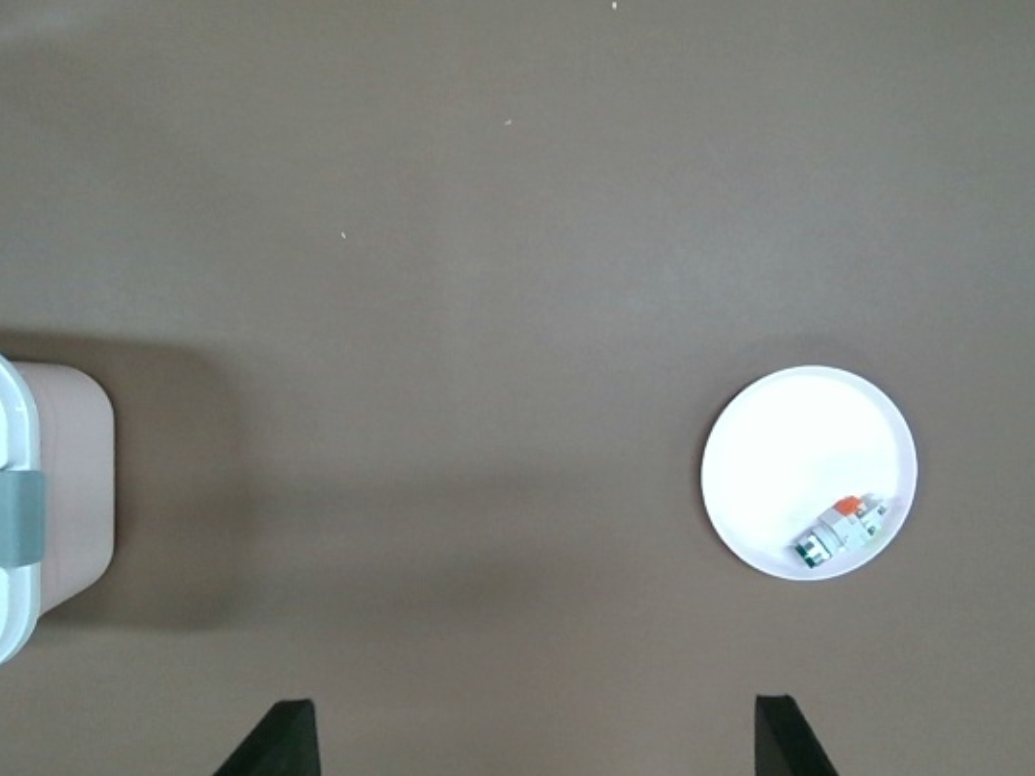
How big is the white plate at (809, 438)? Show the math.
Actual span ≈ 18.6 cm
Edges: (701, 473), (916, 473)
Span in the image = 916 − 701 = 215 px
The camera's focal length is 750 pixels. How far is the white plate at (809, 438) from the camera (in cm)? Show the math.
Depth = focal length × actual span ÷ span in the image = 750 × 18.6 ÷ 215 = 64.9 cm
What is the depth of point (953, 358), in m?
0.639
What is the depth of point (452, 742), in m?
0.670
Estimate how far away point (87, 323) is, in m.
0.629
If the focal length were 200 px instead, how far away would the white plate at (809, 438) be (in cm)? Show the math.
Depth = focal length × actual span ÷ span in the image = 200 × 18.6 ÷ 215 = 17.3 cm
